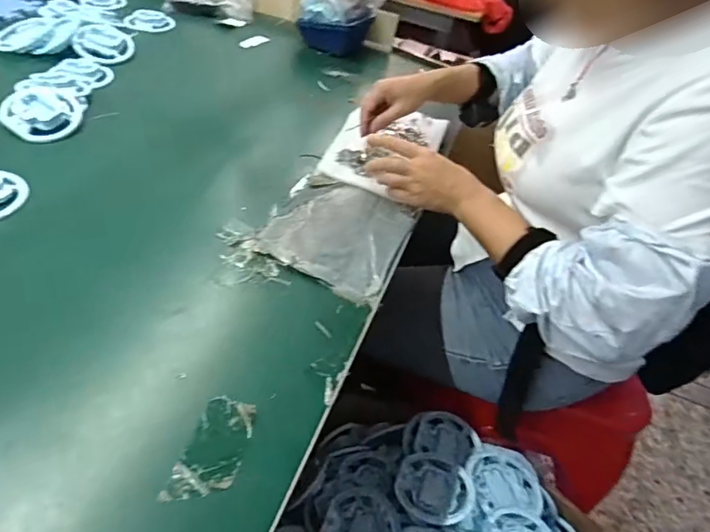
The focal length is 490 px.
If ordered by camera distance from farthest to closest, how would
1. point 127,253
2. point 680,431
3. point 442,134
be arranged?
point 680,431 > point 442,134 > point 127,253

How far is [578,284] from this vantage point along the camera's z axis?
0.525m

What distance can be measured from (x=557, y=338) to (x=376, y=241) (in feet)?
0.733

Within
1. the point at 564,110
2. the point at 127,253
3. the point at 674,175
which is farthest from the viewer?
the point at 564,110

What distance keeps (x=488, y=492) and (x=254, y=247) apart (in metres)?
0.502

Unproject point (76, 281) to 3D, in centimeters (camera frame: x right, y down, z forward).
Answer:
(-29.4, 1.6, 48.8)

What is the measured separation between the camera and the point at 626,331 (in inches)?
19.56

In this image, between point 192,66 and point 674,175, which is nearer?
point 674,175

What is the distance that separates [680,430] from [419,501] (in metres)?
1.178

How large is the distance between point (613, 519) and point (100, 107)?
145.3 cm

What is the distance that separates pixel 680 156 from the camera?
462mm

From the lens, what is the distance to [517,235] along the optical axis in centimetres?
59.1

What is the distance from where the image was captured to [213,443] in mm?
390

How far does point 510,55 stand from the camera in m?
0.843

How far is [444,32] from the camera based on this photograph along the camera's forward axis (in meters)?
1.626

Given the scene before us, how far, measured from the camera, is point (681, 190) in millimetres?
464

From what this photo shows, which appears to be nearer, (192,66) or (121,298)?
(121,298)

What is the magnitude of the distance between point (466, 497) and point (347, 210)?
424mm

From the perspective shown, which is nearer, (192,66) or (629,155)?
(629,155)

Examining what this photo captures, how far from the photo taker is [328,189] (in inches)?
26.63

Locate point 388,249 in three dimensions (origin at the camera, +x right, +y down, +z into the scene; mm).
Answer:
(38, -22, 612)

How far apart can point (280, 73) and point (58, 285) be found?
0.673 m

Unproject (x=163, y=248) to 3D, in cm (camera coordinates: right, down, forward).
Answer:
(-22.1, -2.1, 54.2)
